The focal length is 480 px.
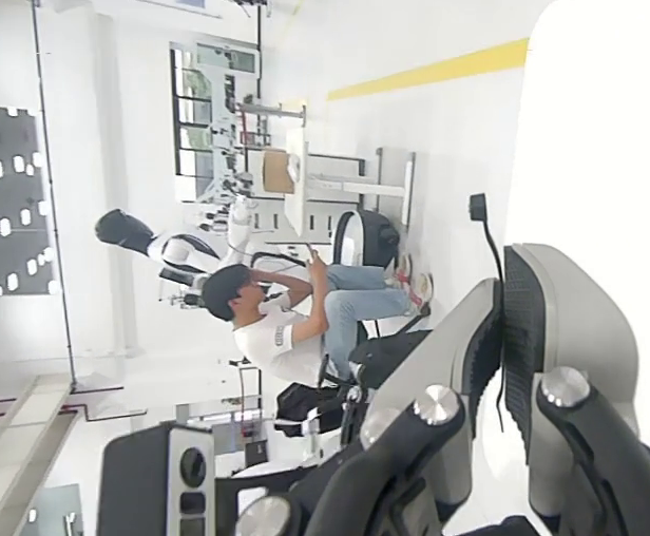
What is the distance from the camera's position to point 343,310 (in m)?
2.43

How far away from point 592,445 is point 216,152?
654.4 cm

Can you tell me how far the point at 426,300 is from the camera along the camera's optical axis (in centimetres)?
252.4

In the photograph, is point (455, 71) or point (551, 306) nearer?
point (551, 306)

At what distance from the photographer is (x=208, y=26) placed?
655.2cm

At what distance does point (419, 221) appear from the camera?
2.69m

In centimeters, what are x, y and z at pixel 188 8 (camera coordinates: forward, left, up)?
(649.7, 141.4, 303.0)

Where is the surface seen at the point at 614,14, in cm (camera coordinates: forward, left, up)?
(36.8, -25.5, 23.4)

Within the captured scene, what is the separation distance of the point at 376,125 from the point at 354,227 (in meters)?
0.92

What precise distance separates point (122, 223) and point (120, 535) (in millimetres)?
2897

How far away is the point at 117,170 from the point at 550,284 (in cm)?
696.2

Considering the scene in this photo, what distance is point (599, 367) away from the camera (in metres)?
0.09

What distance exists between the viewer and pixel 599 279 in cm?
38.7

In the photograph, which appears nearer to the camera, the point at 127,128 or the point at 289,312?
the point at 289,312

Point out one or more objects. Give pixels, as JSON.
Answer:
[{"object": "zip tie", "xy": [485, 228]}]

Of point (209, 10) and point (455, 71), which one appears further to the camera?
point (209, 10)

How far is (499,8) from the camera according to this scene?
182.7cm

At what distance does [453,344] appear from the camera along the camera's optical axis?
0.337ft
